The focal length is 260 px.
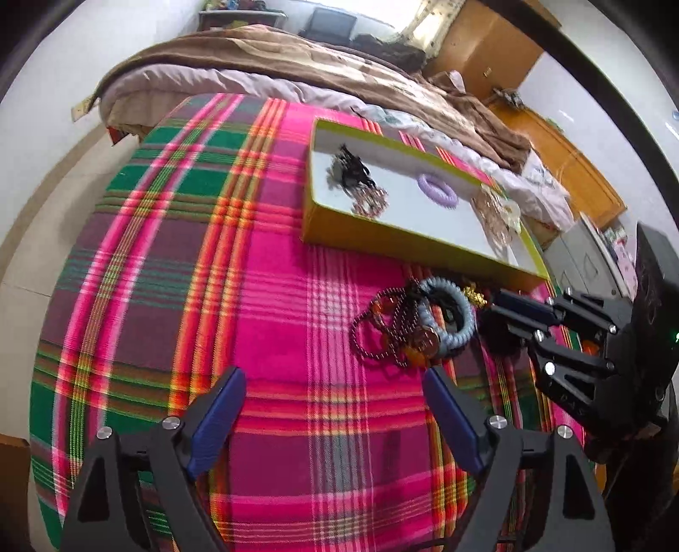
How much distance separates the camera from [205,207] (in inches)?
6.29

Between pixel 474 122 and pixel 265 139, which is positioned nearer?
pixel 265 139

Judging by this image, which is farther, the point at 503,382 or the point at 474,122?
the point at 474,122

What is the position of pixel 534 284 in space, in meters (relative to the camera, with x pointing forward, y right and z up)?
(0.236, 0.227, 0.014)

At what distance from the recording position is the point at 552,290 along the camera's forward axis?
0.966 feet

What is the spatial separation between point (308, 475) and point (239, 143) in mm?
270

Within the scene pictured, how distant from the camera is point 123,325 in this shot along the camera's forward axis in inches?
4.13

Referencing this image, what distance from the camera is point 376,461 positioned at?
0.385ft

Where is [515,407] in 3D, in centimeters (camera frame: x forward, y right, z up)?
(16.6, 15.0, -9.2)

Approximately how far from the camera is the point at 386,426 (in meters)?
0.130

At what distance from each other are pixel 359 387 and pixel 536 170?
1.424 m

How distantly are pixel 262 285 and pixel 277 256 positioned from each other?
0.95 inches

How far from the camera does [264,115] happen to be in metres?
0.254

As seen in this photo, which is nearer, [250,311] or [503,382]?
[250,311]

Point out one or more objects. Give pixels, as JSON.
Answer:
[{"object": "brown blanket", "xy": [276, 55]}]

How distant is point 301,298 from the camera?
0.151 metres

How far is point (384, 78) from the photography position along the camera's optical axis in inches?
36.16

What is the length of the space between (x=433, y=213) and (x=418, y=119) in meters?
0.557
